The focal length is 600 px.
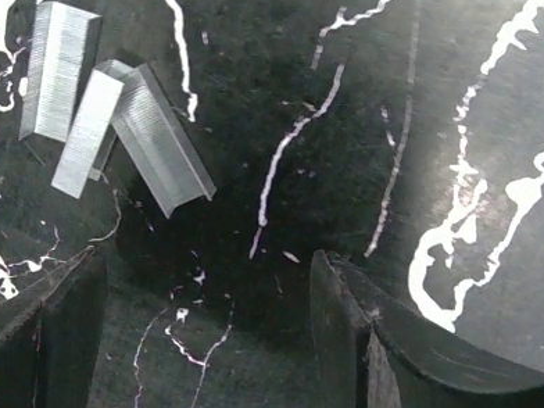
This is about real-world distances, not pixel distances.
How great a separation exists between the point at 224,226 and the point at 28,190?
0.054 meters

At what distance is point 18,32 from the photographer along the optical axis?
0.465 feet

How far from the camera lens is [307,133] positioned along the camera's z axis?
0.143 m

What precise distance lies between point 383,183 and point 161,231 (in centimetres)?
5.8

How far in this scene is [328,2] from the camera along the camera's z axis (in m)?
0.131

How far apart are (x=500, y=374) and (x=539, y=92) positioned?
8.1cm

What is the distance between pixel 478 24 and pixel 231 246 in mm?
79

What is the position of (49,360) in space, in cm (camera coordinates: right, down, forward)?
(-3.9, 2.7, 10.2)

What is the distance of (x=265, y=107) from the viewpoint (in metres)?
0.142

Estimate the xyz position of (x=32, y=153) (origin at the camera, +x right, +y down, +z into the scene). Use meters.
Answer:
(-0.063, -0.013, 0.154)

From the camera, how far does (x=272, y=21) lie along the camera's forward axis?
0.439ft

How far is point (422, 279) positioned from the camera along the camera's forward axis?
15.5cm

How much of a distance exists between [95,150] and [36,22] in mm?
34

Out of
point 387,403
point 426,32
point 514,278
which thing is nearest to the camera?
point 387,403

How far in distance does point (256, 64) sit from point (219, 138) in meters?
0.020

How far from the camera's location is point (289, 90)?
14.0cm

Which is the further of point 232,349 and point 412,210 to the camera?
point 232,349

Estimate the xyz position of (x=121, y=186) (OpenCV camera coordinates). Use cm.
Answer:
(-3.9, -0.5, 15.5)

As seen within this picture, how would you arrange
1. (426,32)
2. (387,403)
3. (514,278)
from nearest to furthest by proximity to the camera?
(387,403) → (426,32) → (514,278)

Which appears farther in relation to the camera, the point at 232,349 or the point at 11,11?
the point at 232,349

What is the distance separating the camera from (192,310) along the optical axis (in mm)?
167

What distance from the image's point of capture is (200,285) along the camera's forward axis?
16.4 cm

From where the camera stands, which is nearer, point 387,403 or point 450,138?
point 387,403
